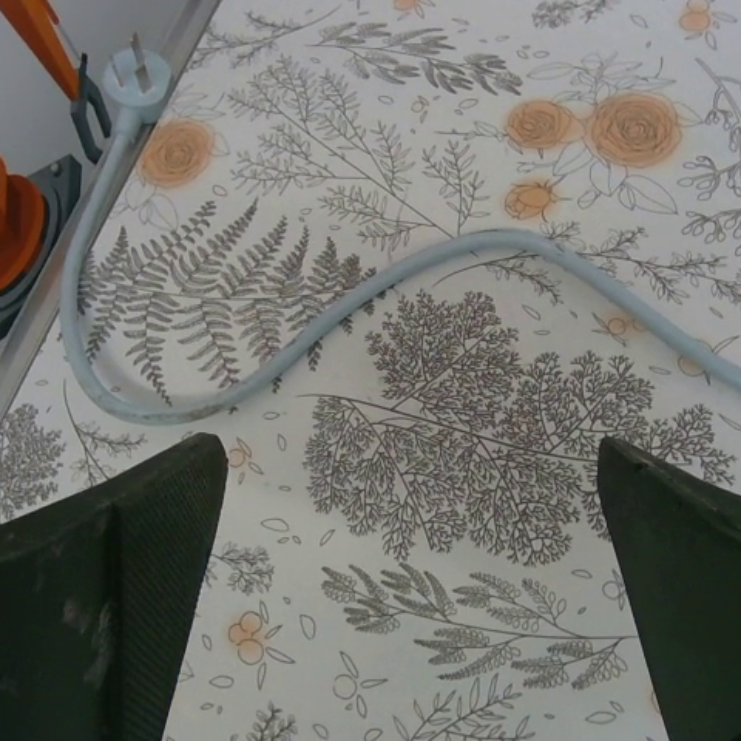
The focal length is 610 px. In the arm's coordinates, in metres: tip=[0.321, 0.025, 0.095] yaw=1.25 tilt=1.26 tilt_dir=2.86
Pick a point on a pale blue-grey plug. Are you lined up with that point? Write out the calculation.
Pale blue-grey plug: pixel (135, 77)
Going straight down, the gripper lands at: (438, 505)
Error right in the image: about -0.158 m
Error up in the image: about 0.224 m
Image right, in the arm's axes = (cos(yaw), sin(yaw)) = (cos(1.25), sin(1.25)) = (0.315, 0.949)
Image up, in the arm's axes = (-sin(yaw), cos(yaw)) = (-0.949, 0.315)
Move = error right * image right + error up * image up = -0.158 * (0.315, 0.949) + 0.224 * (-0.949, 0.315) = (-0.262, -0.079) m
New position = tip + move = (0.321, 0.025) + (-0.262, -0.079) = (0.059, -0.054) m
Distance to move = sqrt((-0.262)^2 + (-0.079)^2) = 0.274 m
Lined up (within 0.02 m)? 0.274 >= 0.02, so no
